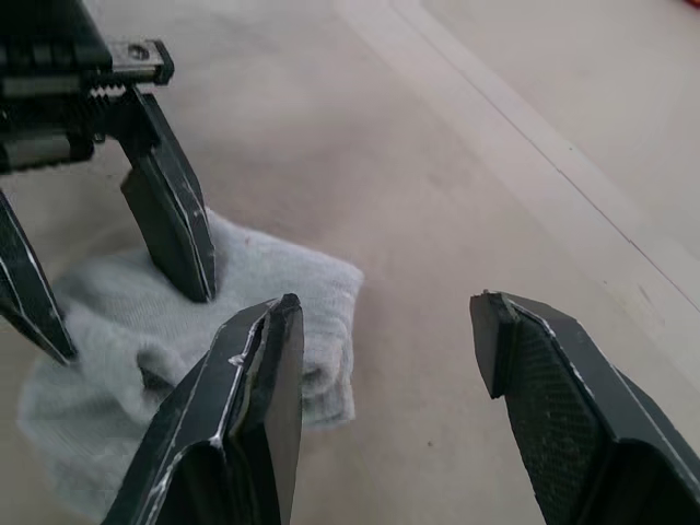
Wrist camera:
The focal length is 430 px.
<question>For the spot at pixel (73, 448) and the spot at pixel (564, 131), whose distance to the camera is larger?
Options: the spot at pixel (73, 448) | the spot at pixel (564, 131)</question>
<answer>the spot at pixel (564, 131)</answer>
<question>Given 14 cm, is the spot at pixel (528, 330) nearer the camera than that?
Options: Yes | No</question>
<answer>Yes</answer>
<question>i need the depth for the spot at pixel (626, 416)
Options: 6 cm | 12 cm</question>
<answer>6 cm</answer>
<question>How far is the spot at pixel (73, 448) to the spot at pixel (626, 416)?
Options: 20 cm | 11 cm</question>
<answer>11 cm</answer>
